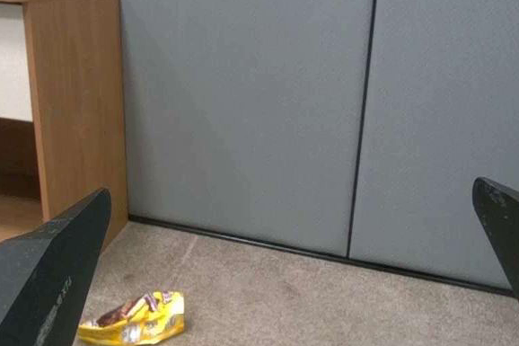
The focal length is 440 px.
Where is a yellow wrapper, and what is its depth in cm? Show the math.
Location: (134, 319)
Opposite edges: (92, 345), (184, 304)
Size in pixels = √((184 − 92)² + (345 − 304)²) = 101 px
Actual size ≈ 16.3 cm
Distance from the camera = focal length × actual size ÷ size in pixels = 440 × 16.3 ÷ 101 = 71.0 cm
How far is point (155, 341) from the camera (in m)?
0.75
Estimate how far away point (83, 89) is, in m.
0.85
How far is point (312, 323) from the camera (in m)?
0.82
